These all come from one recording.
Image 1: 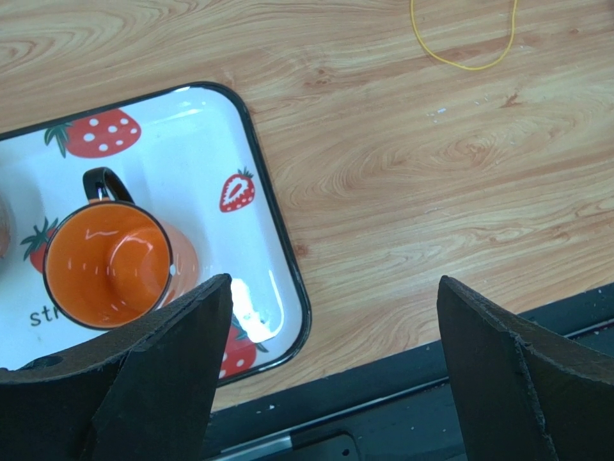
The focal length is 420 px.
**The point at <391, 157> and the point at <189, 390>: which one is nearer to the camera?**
the point at <189, 390>

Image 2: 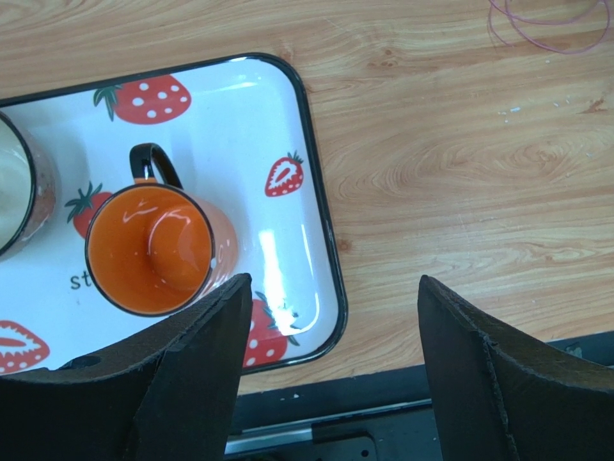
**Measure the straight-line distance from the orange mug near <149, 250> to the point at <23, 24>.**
23.3cm

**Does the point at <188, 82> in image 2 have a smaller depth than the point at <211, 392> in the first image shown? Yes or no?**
no

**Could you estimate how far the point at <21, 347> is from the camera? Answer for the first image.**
37.1cm

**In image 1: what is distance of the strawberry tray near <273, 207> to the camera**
37.9cm

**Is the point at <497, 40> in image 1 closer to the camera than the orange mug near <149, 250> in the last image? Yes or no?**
no

